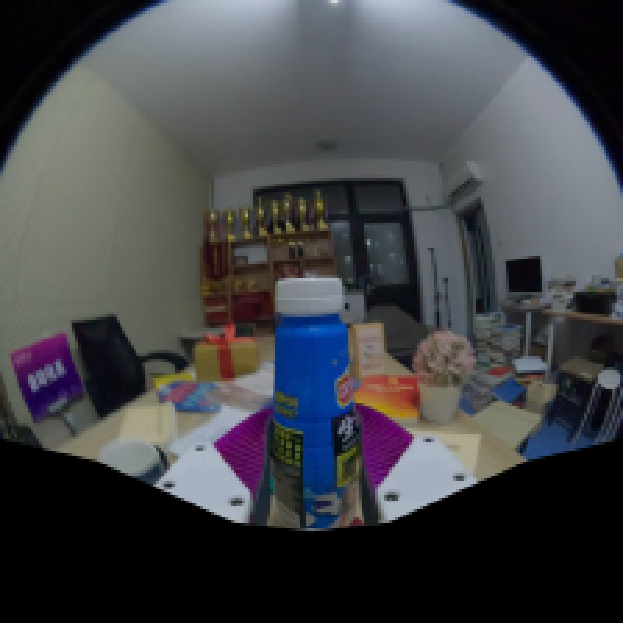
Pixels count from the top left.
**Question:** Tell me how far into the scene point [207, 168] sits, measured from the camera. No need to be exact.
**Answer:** 2.8 m

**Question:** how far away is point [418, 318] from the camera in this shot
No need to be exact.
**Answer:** 3.4 m

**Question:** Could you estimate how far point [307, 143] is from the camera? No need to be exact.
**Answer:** 2.7 m

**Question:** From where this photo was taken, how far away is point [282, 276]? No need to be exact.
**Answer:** 3.1 m

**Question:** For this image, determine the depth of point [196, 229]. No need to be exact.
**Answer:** 2.9 m

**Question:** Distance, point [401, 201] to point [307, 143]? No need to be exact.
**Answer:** 1.7 m

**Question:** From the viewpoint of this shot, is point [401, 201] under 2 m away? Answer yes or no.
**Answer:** no

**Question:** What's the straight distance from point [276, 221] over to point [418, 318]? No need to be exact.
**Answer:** 2.5 m

